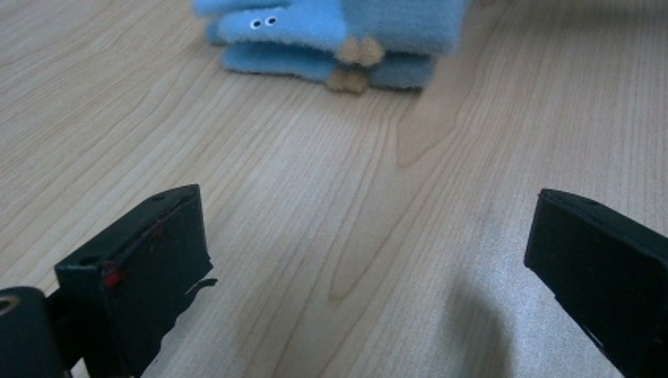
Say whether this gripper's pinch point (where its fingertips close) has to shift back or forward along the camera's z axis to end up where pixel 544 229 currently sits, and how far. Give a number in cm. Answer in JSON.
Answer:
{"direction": "back", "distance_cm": 3.0}

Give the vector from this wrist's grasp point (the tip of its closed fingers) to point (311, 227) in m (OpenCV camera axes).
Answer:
(-0.018, 0.006, 0.012)

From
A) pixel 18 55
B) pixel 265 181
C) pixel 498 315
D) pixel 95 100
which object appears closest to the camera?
pixel 498 315

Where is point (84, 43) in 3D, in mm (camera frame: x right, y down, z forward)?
(-145, -85, 197)

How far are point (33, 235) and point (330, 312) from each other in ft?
0.381

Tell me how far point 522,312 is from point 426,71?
0.335 ft

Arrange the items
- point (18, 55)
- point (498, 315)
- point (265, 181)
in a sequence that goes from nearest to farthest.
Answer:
point (498, 315), point (265, 181), point (18, 55)

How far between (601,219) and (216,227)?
0.114m

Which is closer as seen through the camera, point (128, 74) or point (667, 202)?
point (667, 202)

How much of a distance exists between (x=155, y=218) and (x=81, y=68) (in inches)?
6.70

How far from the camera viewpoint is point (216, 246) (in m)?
0.123

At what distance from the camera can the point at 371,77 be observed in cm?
15.9

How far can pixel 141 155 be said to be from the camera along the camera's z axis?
148 mm

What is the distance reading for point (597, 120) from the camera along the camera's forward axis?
0.147 m

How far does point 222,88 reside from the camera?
0.554 ft

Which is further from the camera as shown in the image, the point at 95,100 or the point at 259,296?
the point at 95,100

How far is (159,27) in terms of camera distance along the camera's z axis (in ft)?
0.661

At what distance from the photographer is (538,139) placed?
0.469 feet

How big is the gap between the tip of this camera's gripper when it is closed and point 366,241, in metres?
0.013

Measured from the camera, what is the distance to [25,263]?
0.122m

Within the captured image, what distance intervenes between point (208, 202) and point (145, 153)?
42 millimetres

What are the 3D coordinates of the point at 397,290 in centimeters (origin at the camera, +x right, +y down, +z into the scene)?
(2.1, 3.3, 11.1)

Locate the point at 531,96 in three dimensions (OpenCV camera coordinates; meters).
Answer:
(0.091, -0.043, 0.157)

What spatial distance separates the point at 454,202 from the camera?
0.421 feet

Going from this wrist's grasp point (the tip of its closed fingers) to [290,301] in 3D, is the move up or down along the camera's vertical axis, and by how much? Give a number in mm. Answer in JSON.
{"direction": "down", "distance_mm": 29}

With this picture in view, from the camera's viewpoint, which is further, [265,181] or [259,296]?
[265,181]

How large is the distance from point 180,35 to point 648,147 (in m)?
0.235
